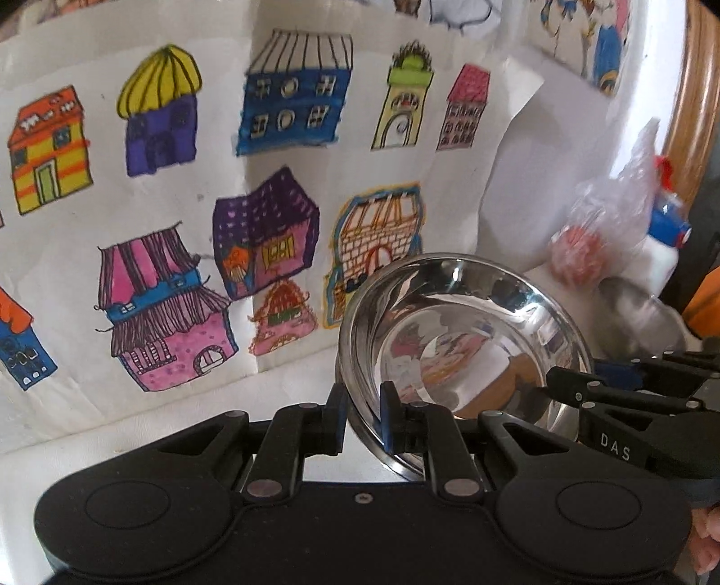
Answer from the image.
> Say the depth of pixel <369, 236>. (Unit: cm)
Roughly 21.5 cm.
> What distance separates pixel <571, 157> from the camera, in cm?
About 29.5 cm.
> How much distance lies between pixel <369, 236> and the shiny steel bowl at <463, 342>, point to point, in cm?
Close to 9.5 cm.
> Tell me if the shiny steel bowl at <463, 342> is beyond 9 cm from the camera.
yep
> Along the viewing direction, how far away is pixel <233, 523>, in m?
0.048 m, roughly.
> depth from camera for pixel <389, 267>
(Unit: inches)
The depth is 8.6 in.
